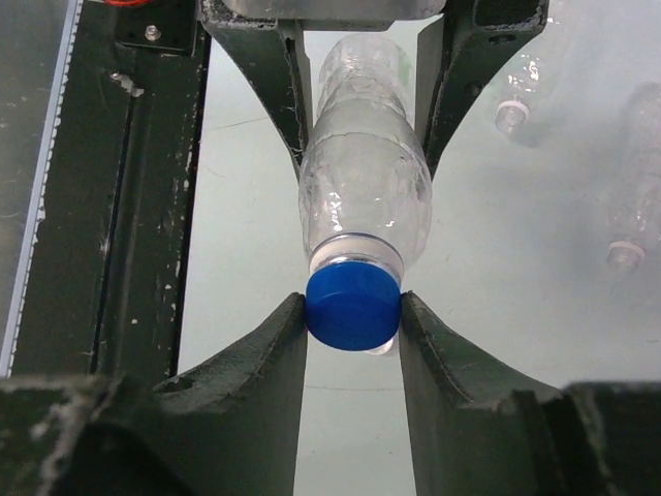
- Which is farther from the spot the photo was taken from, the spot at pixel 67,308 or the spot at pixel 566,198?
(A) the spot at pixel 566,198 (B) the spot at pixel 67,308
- (A)
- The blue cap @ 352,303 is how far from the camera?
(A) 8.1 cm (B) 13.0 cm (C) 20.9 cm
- (B)
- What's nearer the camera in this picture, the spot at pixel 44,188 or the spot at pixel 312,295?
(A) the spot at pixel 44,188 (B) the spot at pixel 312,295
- (B)
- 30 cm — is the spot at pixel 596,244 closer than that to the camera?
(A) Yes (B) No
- (B)
